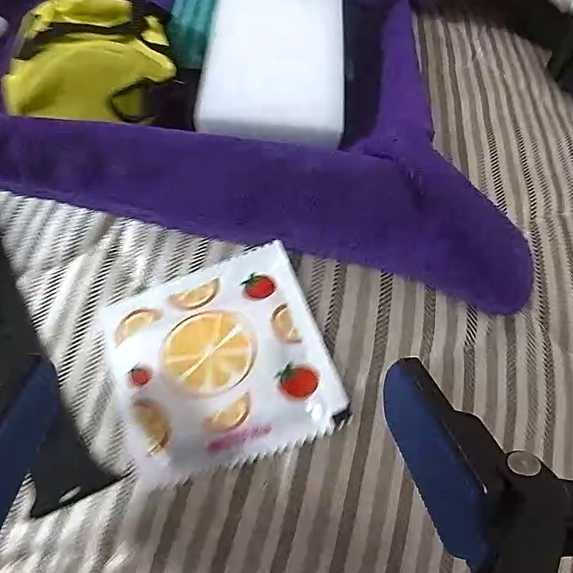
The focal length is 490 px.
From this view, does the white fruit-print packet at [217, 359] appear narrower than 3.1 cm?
No

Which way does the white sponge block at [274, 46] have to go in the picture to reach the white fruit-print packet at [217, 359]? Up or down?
down

